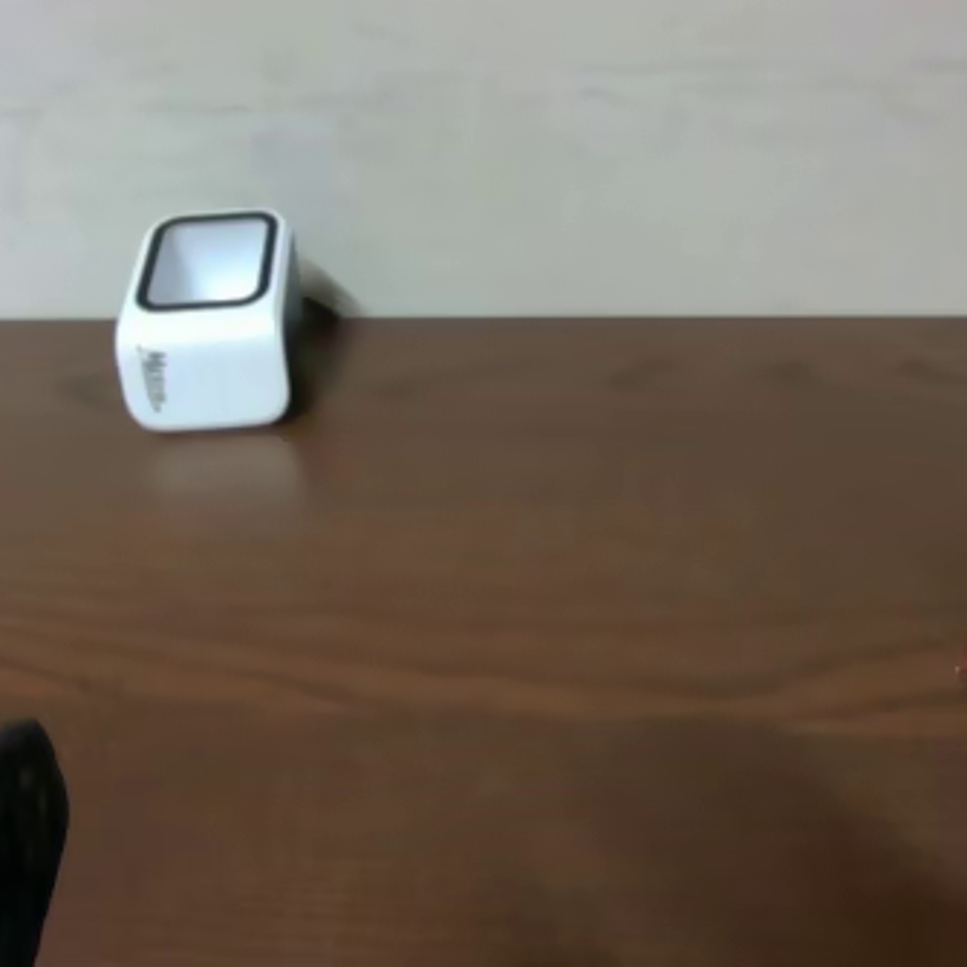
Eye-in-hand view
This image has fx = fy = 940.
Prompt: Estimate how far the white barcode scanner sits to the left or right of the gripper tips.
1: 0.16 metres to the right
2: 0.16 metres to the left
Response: 2

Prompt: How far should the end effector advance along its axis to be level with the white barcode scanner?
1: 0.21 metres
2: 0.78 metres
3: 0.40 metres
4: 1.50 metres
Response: 3

